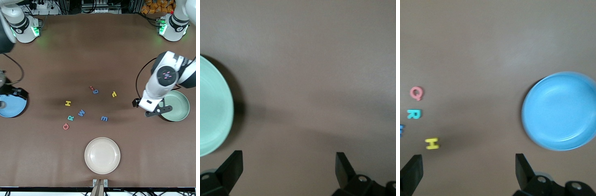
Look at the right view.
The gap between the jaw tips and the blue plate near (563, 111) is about 33cm.
